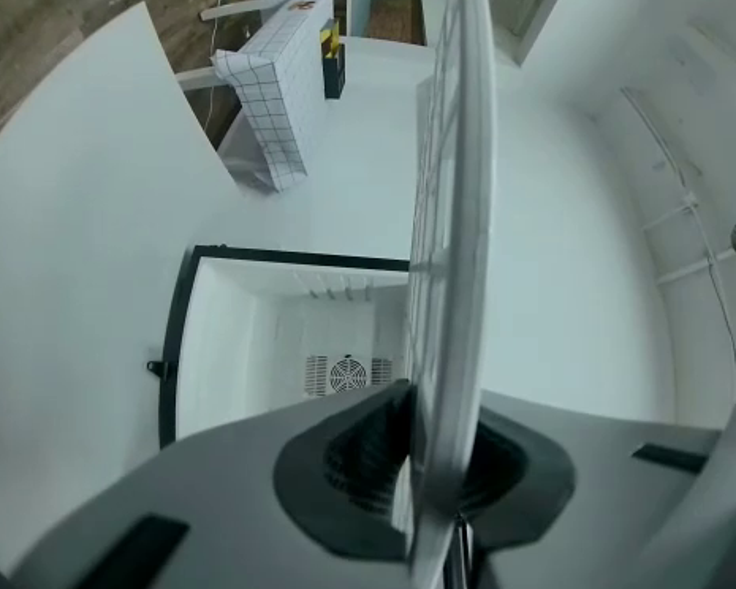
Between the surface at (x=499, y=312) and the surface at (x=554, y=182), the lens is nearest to the surface at (x=499, y=312).
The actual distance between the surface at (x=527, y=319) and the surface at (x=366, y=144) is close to 1.289 m.
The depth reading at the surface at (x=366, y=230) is 1.068 m.
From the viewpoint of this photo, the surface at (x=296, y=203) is 0.980 m away.
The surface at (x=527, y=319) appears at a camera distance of 0.973 m.
